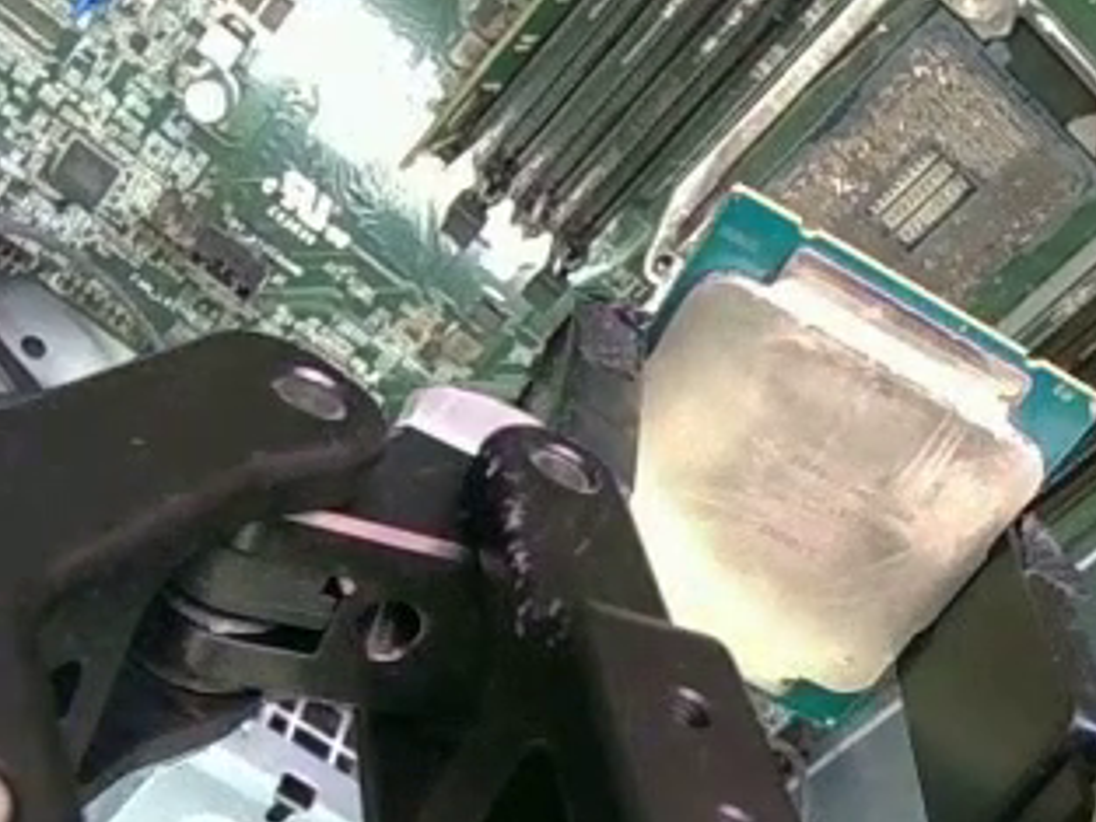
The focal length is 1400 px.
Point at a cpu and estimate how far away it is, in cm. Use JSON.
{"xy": [821, 470], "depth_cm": 14.4}
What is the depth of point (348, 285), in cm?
30.0
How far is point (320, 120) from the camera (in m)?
0.279
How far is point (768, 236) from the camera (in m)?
0.134
